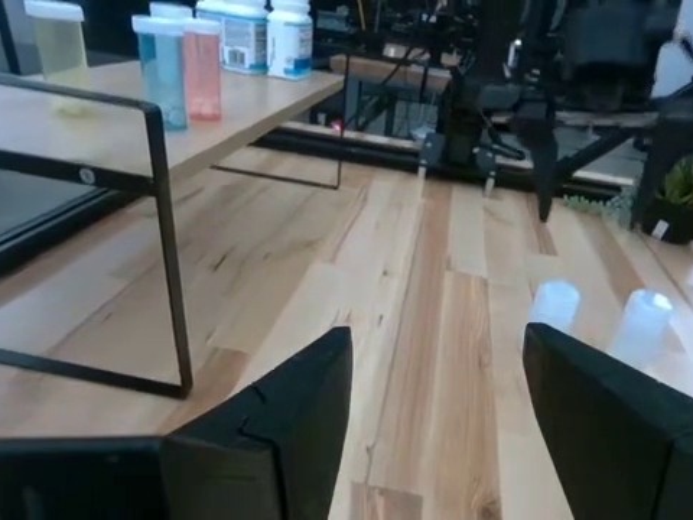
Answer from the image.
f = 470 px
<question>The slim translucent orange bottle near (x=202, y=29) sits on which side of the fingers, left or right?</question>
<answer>left</answer>
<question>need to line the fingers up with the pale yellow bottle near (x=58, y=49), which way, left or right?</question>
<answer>It's left for the pale yellow bottle near (x=58, y=49).</answer>
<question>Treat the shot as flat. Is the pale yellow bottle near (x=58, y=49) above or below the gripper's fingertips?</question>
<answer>In the shot, the pale yellow bottle near (x=58, y=49) is above the gripper's fingertips.</answer>
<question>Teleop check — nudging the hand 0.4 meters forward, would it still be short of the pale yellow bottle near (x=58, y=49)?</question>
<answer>Nope</answer>
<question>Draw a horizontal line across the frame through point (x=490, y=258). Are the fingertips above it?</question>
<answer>Nope.</answer>
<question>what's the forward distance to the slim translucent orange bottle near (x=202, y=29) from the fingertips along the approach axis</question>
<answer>229 millimeters in the pointing direction.</answer>
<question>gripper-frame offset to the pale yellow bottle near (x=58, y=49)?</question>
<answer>Move the gripper 208 millimeters left, 82 millimeters up and 202 millimeters forward.</answer>
